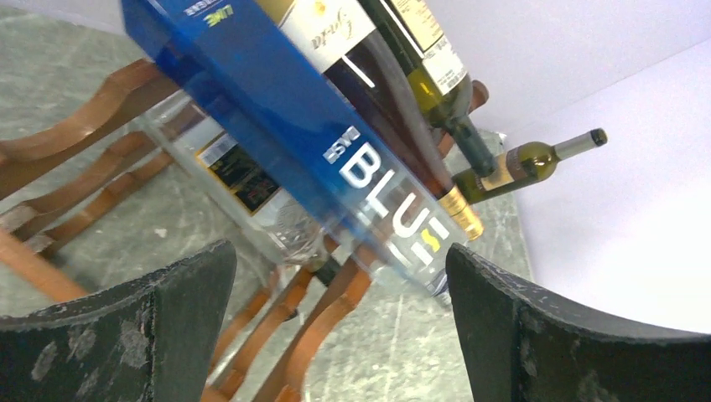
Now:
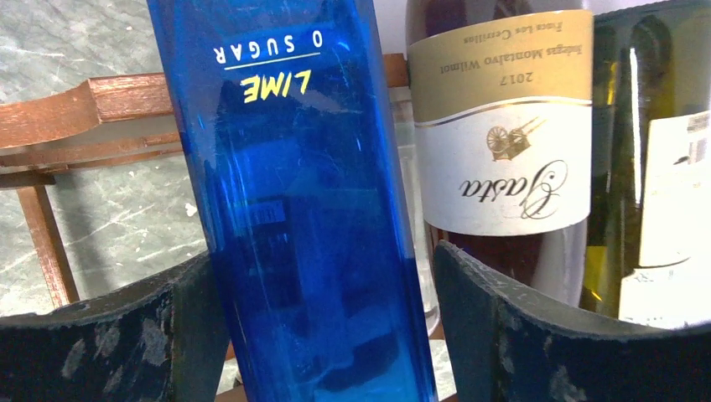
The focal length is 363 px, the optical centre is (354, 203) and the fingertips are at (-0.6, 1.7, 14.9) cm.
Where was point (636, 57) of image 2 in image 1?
out of view
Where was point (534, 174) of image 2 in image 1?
[337, 17]
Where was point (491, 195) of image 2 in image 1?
[327, 38]
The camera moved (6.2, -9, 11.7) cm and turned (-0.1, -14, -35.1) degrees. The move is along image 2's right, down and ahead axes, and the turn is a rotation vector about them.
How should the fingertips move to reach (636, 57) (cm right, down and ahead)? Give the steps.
Same point in image 1: out of view, so can't triangulate
Depth by eye ≈ 16.6 cm
Right of the camera ≈ 13.1 cm
Down from the camera ≈ -6.8 cm
Offset = (right, down, depth) − fingertips = (13.1, -6.8, 16.6) − (-0.6, 1.7, 14.9) = (13.7, -8.5, 1.7) cm
Between the fingers? no
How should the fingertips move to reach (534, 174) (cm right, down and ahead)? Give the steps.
Same point in image 1: (337, 17)
Lens distortion: small
Corrected for the turn = (337, 17) rotated by (0.1, 14, 35.1) degrees = (539, 58)
Parallax in y = 58 − 174 = -116 px
Pixels from centre = 58 − 203 = -145 px
Depth = (focal length × move down − pixels from centre × move ahead) / parallax = (363 × (-9) − (-145) × 11.7) / (-116) = (-3267 − (-1696.5)) / (-116) = -1570.5 / (-116) = 13.5 cm
Right of the camera = (x − centre x) × depth / focal length = (534 − 354) × 13.5 / 363 = 6.7 cm
Down from the camera = (y − centre y) × depth / focal length = (174 − 203) × 13.5 / 363 = -1.1 cm
Offset = (right, down, depth) − fingertips = (6.7, -1.1, 13.5) − (-0.6, 1.7, 14.9) = (7.3, -2.8, -1.4) cm
Between the fingers? no
